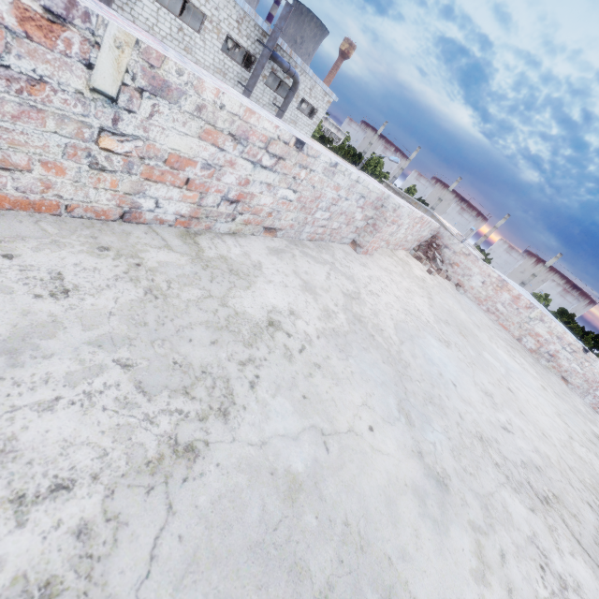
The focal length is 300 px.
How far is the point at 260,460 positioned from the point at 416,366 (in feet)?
5.96

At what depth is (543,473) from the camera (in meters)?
2.48

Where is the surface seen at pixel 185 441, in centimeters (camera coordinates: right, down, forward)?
(-37, 46, 98)

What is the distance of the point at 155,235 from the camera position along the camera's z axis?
1679 mm

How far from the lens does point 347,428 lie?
4.85 ft

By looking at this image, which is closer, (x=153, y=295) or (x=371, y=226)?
(x=153, y=295)

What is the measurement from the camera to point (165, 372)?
111cm

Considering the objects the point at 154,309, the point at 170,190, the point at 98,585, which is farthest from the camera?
the point at 170,190

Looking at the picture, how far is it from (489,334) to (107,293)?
238 inches

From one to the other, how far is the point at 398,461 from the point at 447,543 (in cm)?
36

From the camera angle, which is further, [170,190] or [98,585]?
[170,190]

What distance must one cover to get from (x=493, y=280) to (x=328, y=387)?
6.98m

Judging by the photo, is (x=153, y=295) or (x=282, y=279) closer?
(x=153, y=295)

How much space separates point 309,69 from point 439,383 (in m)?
29.6

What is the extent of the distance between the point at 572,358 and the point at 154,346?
327 inches

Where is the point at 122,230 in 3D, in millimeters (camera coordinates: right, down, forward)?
(-911, -354, 1539)

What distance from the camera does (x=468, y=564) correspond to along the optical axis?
51.7 inches

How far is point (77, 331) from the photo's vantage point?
103 centimetres

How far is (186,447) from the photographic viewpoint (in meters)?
0.97

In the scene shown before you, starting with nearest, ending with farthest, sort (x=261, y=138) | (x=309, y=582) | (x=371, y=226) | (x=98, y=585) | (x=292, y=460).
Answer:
(x=98, y=585), (x=309, y=582), (x=292, y=460), (x=261, y=138), (x=371, y=226)

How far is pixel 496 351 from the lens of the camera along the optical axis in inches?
188

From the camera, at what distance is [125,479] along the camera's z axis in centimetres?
82

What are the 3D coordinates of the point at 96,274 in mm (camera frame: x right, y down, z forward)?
(-844, -103, 1248)
